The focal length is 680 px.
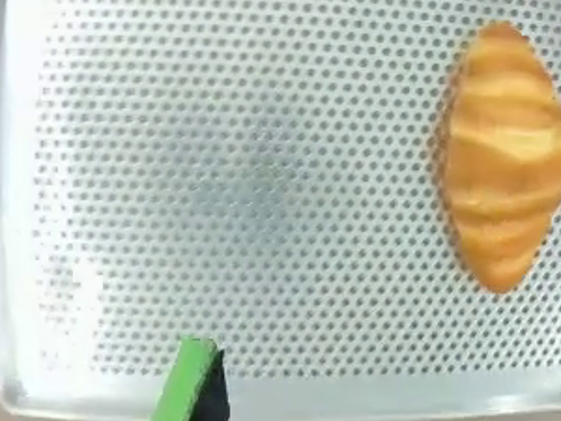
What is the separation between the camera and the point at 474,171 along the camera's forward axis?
0.330 m

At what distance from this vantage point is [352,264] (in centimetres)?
37.4

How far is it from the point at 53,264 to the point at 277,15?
18.5cm

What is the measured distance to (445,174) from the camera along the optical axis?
1.157 ft

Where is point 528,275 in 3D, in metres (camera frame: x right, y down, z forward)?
(0.145, 0.040, 0.379)

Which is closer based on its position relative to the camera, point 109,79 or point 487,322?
point 109,79

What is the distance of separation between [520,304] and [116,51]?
0.272 meters

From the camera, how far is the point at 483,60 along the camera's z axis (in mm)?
331

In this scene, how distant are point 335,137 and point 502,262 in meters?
0.112

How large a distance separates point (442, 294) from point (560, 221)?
0.272 feet

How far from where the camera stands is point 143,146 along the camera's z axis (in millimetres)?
362

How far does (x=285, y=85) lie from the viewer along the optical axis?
1.176 ft

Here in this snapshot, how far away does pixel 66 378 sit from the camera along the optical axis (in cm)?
37.9

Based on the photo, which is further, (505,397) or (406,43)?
(505,397)

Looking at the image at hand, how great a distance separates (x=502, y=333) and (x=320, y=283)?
114 millimetres

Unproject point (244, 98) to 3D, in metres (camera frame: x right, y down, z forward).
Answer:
(-0.020, -0.059, 0.359)

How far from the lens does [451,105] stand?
36.3 cm

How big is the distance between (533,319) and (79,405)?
0.901ft

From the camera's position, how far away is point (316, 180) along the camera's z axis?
366mm

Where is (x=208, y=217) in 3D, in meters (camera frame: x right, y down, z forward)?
(-0.040, 0.004, 0.368)

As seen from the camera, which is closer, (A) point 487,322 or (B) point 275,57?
(B) point 275,57
